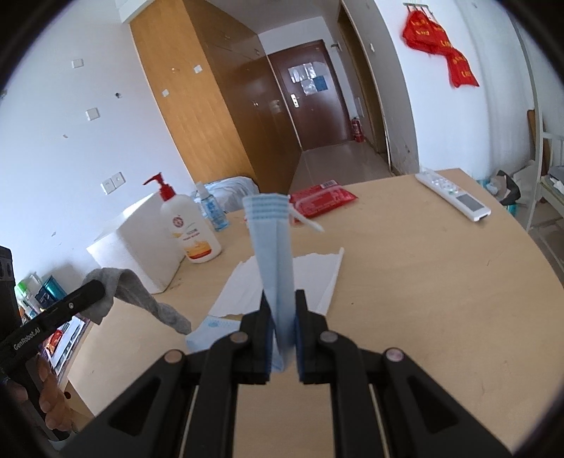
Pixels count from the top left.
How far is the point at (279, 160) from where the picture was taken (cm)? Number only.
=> 235.0
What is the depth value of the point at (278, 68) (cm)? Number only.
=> 287.5
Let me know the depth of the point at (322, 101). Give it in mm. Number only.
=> 3163
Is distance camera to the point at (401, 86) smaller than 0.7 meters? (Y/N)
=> N.
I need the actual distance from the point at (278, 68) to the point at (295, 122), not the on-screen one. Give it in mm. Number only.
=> 1110
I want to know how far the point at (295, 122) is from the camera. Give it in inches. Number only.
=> 137.4
